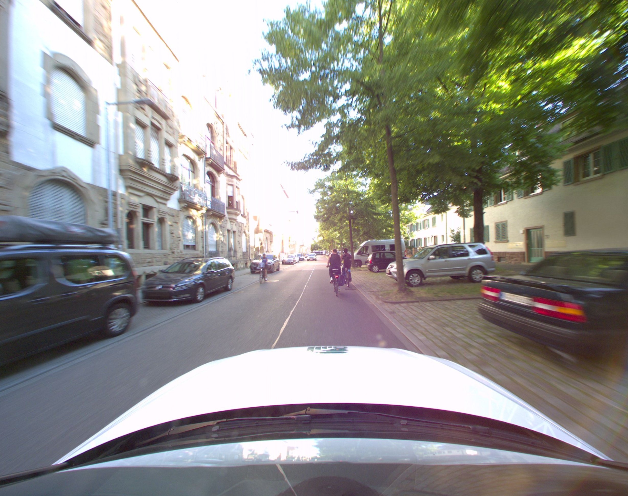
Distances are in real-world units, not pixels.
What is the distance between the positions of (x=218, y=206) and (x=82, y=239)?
14.5m

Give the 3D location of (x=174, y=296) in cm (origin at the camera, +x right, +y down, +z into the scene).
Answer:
(-437, 150, 795)

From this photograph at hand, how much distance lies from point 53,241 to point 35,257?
756mm

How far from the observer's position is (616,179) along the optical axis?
427 inches

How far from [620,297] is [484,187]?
495 inches

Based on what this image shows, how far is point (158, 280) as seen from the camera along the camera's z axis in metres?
8.06

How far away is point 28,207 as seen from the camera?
7201mm

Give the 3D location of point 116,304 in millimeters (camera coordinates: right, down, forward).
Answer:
(-3956, 1132, 5158)

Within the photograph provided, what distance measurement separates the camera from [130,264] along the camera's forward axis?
5683 millimetres

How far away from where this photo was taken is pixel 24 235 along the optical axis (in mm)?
3913

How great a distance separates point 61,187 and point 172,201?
559 centimetres

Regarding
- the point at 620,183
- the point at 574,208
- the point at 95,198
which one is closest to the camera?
the point at 95,198

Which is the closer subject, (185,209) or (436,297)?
(436,297)

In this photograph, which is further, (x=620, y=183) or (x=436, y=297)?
(x=620, y=183)

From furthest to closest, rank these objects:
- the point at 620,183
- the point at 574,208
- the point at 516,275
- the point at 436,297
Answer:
1. the point at 574,208
2. the point at 620,183
3. the point at 436,297
4. the point at 516,275

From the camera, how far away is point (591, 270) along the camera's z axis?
9.89ft

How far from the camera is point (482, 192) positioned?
14.5 m

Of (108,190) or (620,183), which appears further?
(620,183)

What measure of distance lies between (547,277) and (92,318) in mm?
7512

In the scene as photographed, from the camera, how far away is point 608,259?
9.61 feet

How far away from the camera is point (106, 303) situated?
4.90m

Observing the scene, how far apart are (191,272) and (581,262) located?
11272 millimetres

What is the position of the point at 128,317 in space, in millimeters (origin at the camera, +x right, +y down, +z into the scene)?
(-4003, 1501, 5539)
